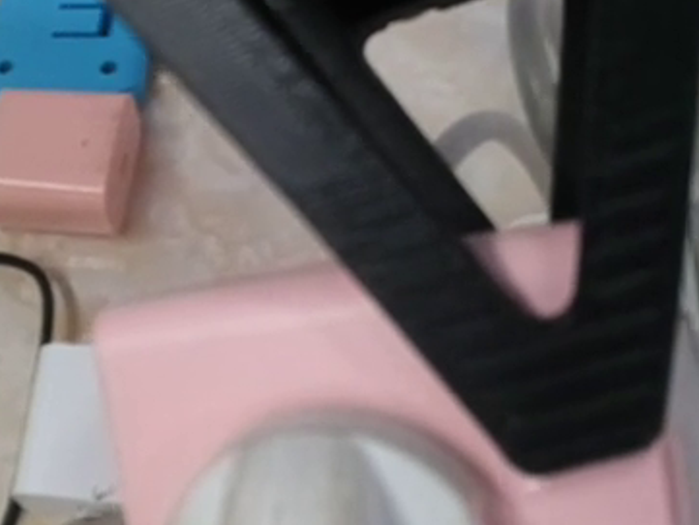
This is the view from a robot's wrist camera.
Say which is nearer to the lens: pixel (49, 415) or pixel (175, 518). Pixel (175, 518).
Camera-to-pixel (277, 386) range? 101 millimetres.
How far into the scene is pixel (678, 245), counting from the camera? 87 millimetres.
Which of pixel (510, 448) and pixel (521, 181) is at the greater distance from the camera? Pixel (521, 181).
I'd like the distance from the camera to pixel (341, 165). 88 millimetres.
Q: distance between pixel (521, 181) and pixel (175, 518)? 232 millimetres.
